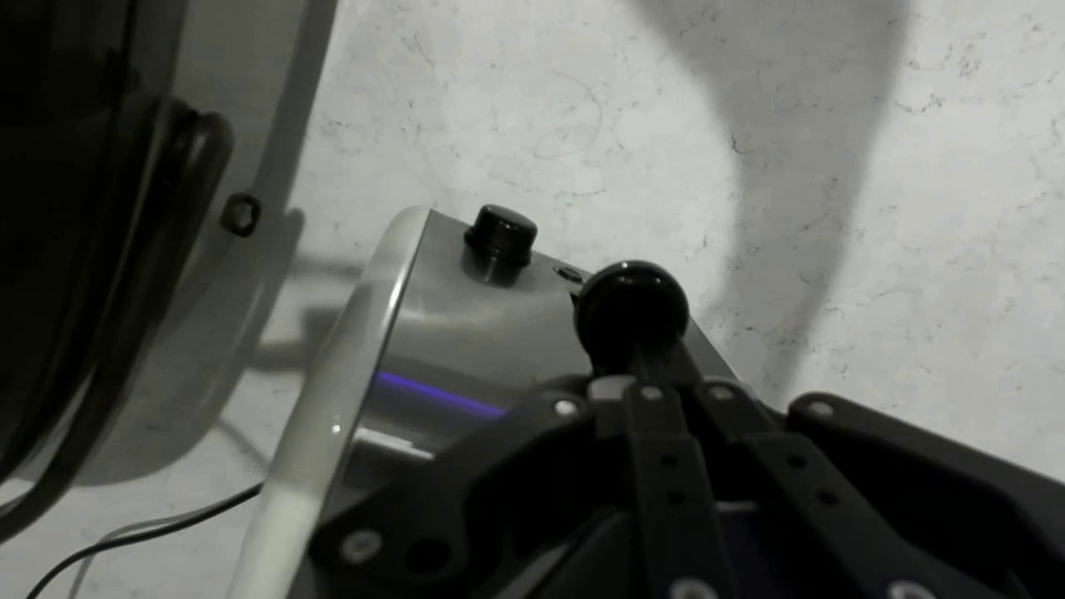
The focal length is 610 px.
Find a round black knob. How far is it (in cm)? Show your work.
Location: (501, 235)
Opposite edges: (474, 223), (531, 245)
Size in pixels = √((531 − 474)² + (245 − 223)²) = 61 px
Real size ≈ 2.4 cm
Depth = focal length × real size ÷ size in pixels = 610 × 2.4 ÷ 61 = 24.0 cm
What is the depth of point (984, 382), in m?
0.36
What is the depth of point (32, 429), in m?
0.15
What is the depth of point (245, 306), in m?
0.30
